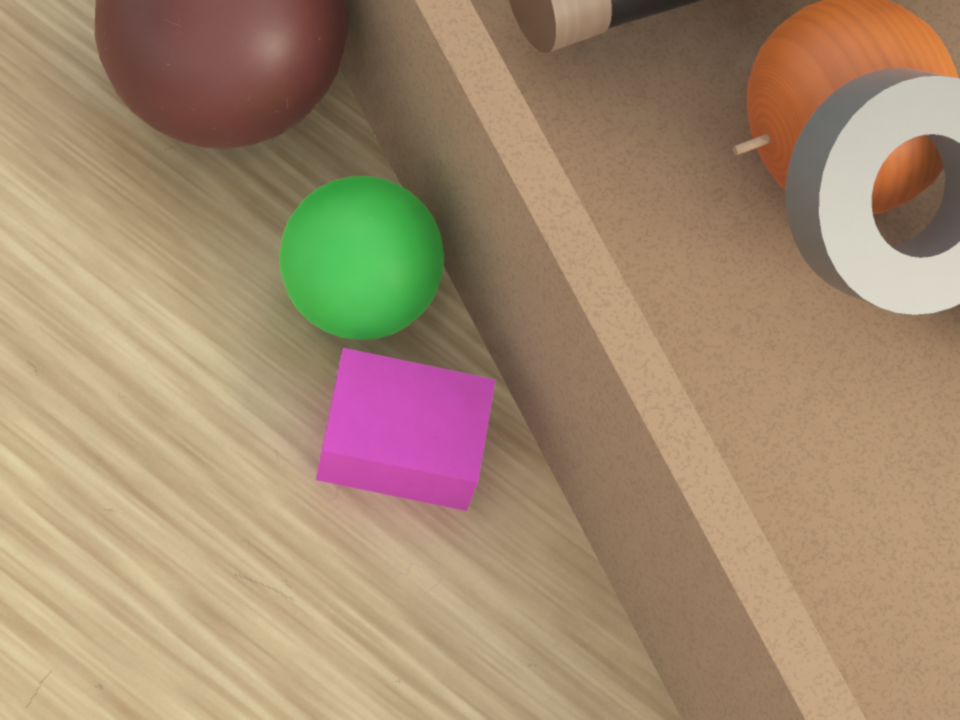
<question>Please verify whether the lens is less than 40 cm from pixel (623, 325).
Options: No | Yes</question>
<answer>No</answer>
<question>Need depth of the ball at (361, 257) from the camera.
Options: 67.7 cm | 37.3 cm</question>
<answer>67.7 cm</answer>
<question>Depth to the block at (406, 430), please.
Options: 119.0 cm | 68.2 cm</question>
<answer>68.2 cm</answer>
<question>What is the direct line distance between pixel (905, 646) and the ball at (361, 257)?
Options: 17.3 cm | 35.7 cm</question>
<answer>17.3 cm</answer>
<question>From where this photo was taken, how far away is pixel (905, 646)?
Options: 38.5 cm | 125.6 cm | 21.3 cm | 69.5 cm</question>
<answer>69.5 cm</answer>
